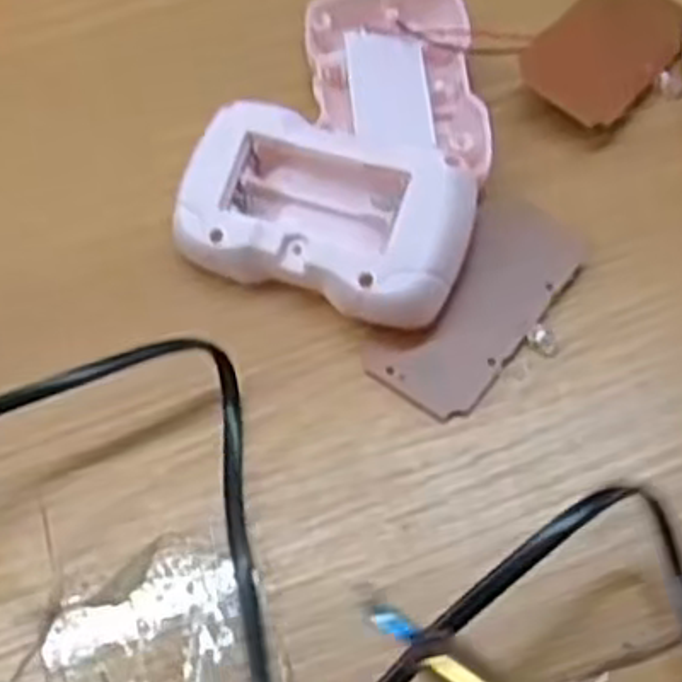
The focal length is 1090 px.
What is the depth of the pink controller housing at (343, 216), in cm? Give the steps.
Edge pixels: (182, 176), (465, 258)
True span: about 8.8 cm
Apparent span = sqrt((465 - 182)^2 + (258 - 176)^2) = 295 px
Distance from the camera = focal length * true span / apparent span = 1090 * 8.8 / 295 = 32.5 cm
